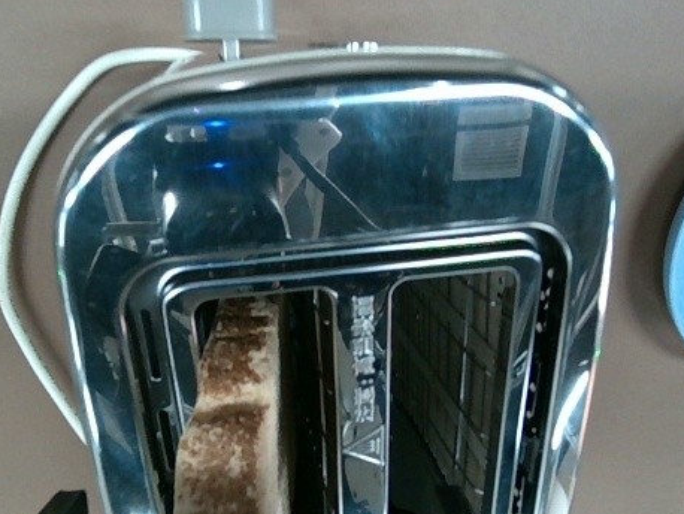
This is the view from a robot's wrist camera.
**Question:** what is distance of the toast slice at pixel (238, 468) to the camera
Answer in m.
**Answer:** ~0.125 m

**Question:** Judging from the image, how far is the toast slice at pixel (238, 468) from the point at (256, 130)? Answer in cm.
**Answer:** ~7.6 cm

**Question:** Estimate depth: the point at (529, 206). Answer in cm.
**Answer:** ~15.3 cm

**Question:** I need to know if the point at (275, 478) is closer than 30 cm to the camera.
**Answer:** yes

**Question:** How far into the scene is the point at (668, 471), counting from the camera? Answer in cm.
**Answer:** ~47.6 cm

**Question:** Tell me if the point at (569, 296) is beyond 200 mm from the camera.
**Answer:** no

